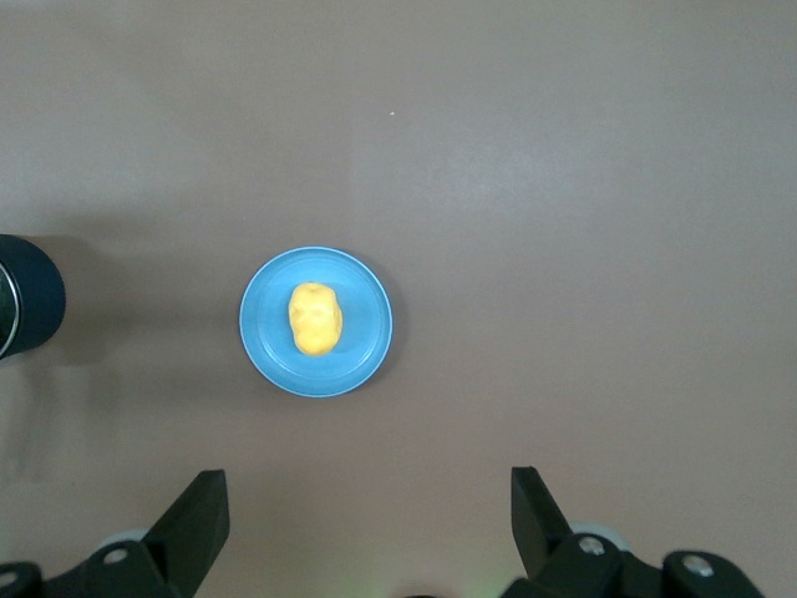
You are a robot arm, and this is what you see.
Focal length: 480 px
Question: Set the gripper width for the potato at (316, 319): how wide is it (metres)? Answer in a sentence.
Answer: The real width of the potato at (316, 319) is roughly 0.063 m.

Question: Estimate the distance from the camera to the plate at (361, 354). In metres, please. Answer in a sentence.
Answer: From the lens, the plate at (361, 354) is about 0.636 m away.

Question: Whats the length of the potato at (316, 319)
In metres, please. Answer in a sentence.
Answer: The estimated length of the potato at (316, 319) is 0.089 m.

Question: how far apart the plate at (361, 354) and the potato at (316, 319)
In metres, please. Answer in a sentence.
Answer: As the crow flies, the plate at (361, 354) to the potato at (316, 319) is 0.089 m.

